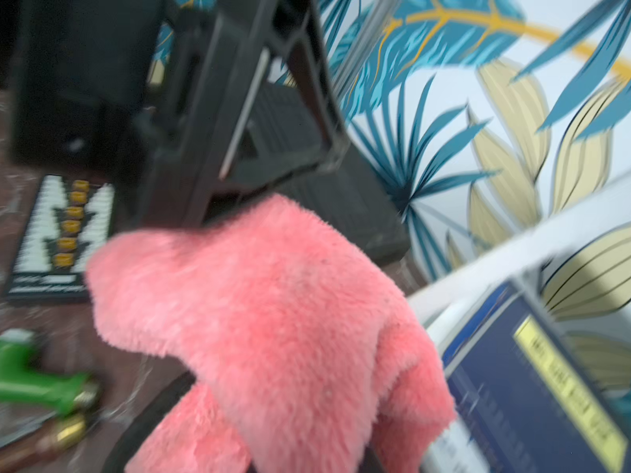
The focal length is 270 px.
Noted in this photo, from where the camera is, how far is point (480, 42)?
0.44 meters

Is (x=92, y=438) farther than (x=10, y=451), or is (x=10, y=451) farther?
(x=92, y=438)

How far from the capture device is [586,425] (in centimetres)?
18.5

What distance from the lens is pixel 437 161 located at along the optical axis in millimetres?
514

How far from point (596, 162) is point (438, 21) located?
33.4cm

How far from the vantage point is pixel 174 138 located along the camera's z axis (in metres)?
0.06

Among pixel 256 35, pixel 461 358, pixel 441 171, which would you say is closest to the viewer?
pixel 256 35

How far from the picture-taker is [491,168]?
45.2 cm

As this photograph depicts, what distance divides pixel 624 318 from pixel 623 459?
0.28 metres

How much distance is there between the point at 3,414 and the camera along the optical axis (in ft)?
0.64

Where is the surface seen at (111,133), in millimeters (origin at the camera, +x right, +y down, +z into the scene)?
(-49, -23, 62)

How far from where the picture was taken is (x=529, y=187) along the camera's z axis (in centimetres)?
41.9

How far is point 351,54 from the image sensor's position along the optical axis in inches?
23.45

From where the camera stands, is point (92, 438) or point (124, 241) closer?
point (124, 241)

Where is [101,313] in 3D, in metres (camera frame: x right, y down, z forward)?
(-0.055, 0.019, 0.068)

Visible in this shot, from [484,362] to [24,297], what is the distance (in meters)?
0.36

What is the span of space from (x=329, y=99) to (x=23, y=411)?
30.1cm
